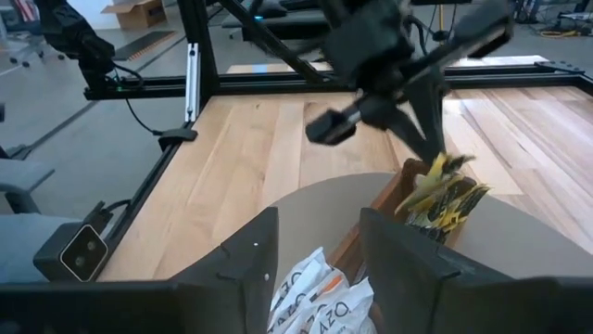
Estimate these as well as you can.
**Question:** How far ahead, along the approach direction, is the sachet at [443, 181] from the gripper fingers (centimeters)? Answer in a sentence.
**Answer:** For the fingertips to be even with the sachet at [443, 181], the arm must advance 13.2 cm.

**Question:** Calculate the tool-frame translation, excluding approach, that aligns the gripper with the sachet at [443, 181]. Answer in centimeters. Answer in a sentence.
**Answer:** To line the gripper up with the sachet at [443, 181] in its own frame, it should move 11.3 cm right and 4.1 cm down.

